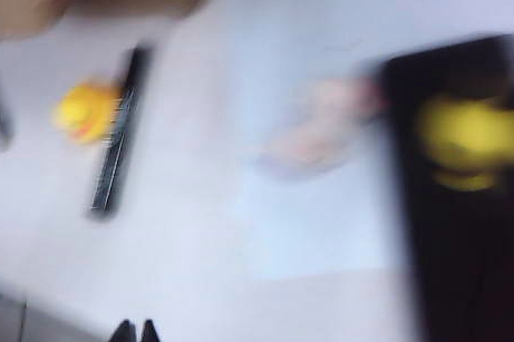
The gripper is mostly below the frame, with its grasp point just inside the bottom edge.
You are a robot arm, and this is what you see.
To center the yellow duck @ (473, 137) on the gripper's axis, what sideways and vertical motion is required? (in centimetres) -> 12.5 centimetres to the right and 3.1 centimetres down
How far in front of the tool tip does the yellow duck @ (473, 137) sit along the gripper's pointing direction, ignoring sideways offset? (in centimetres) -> ~11.9 centimetres
